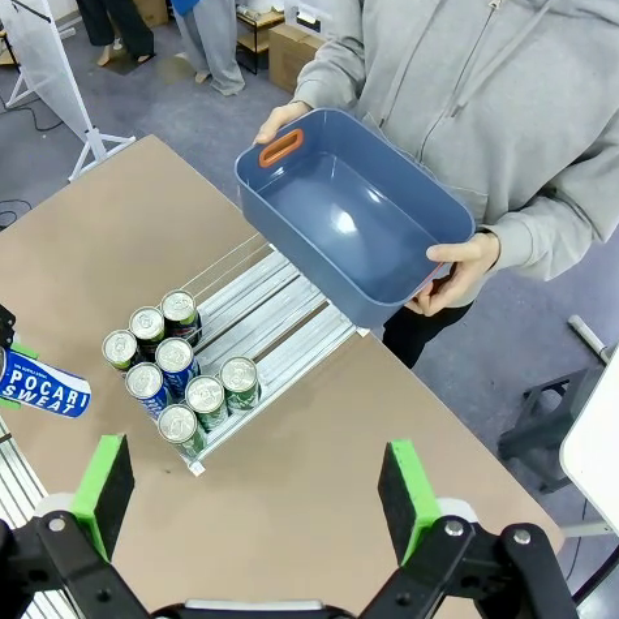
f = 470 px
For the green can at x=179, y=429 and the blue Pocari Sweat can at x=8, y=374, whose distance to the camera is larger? the green can
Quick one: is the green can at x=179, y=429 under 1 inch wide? no
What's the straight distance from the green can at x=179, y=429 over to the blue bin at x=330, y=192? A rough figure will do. ~16 inches
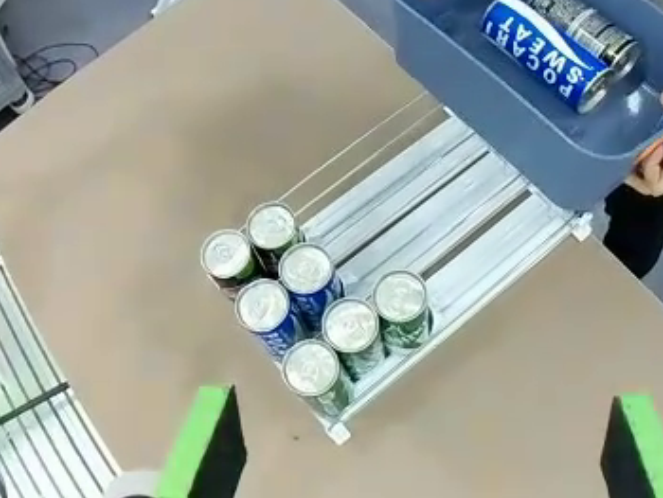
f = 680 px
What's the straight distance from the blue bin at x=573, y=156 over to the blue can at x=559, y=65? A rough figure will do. ~4 inches
